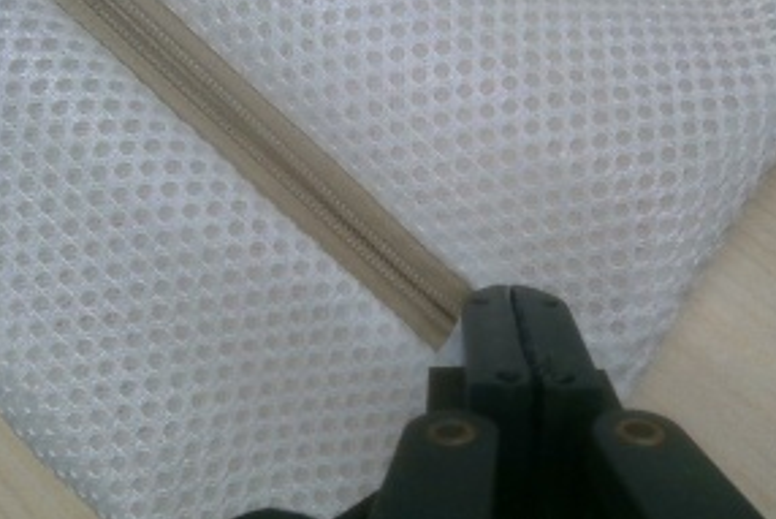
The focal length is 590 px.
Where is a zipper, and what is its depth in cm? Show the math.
Pixel: (248, 137)
Opposite edges: (232, 161), (278, 111)
Size in the image = √((278 - 232)² + (161 - 111)²) = 68 px
Physical size ≈ 1.2 cm
Distance from the camera = focal length · physical size / size in the image = 590 · 1.2 / 68 = 10.4 cm
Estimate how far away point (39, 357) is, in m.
0.10
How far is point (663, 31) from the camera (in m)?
0.10
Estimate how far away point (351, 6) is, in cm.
10.9
